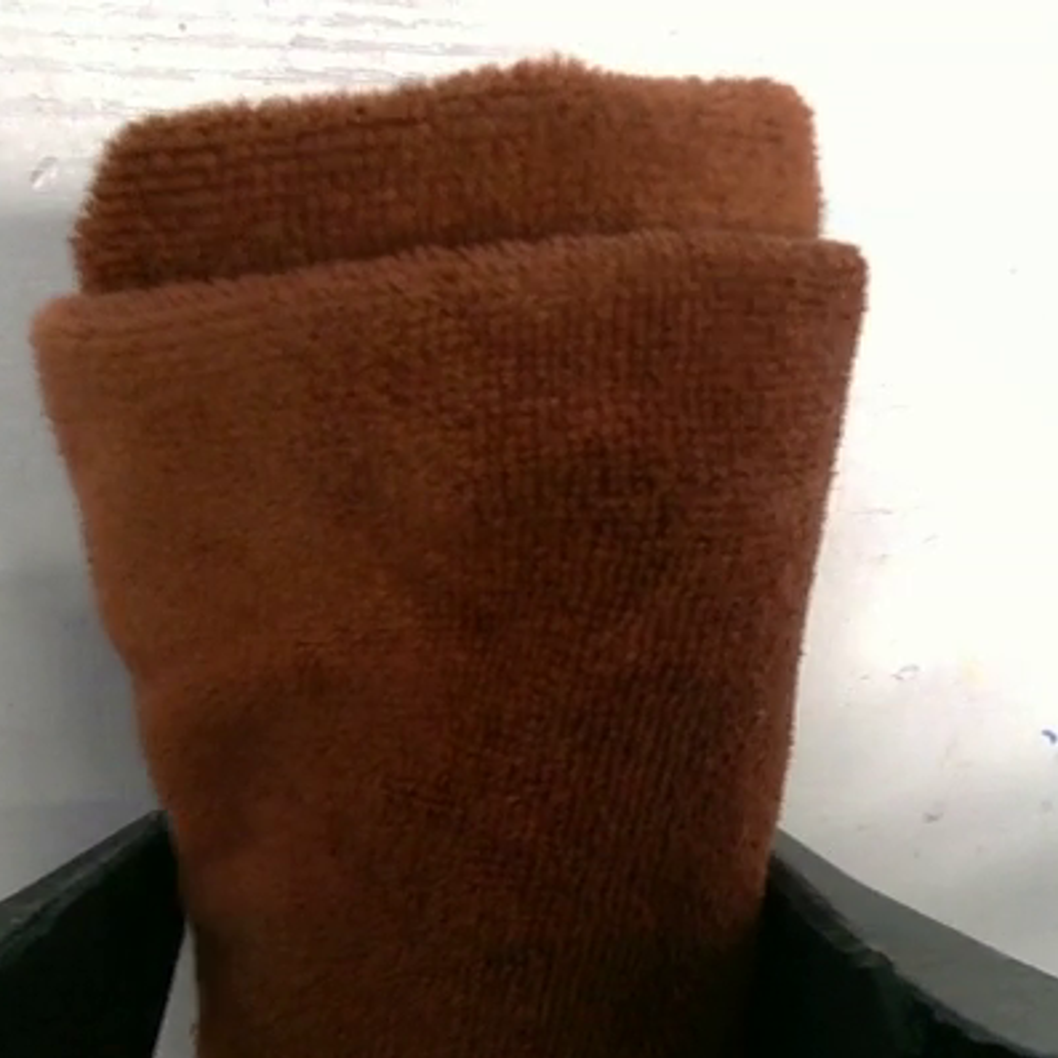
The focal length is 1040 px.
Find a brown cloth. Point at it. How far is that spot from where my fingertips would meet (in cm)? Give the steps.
Where the fingertips would meet: pixel (447, 820), depth ≈ 14.8 cm
Brown cloth: pixel (449, 379), depth ≈ 8.1 cm
Ahead = object depth - fingertip depth = 8.1 - 14.8 = -6.7 cm
Right of the fingertips ≈ 0.4 cm
Down from the fingertips ≈ -4.5 cm
Straight-line distance = √(ahead² + right² + down²) = √((-6.7)² + 0.4² + (-4.5)²) = 8.1 cm
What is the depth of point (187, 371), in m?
0.086
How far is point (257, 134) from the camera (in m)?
0.082
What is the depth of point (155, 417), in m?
0.088
